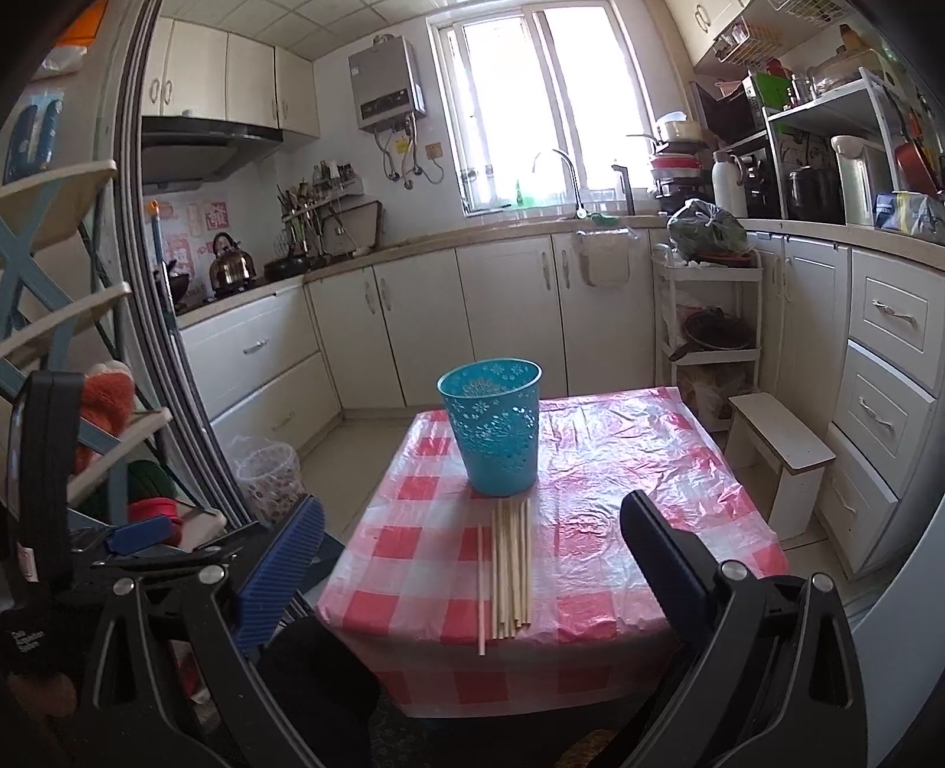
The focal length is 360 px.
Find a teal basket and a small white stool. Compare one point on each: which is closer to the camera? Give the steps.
Teal basket: at (490, 398), depth: about 39.7 cm
Small white stool: at (766, 428), depth: about 67.3 cm
Depths: 39.7 < 67.3
Closer: teal basket
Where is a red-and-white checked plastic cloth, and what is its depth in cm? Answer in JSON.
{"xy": [398, 598], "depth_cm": 33.8}
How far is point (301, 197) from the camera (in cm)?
171.7
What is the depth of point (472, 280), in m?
1.34
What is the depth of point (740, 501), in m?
0.31
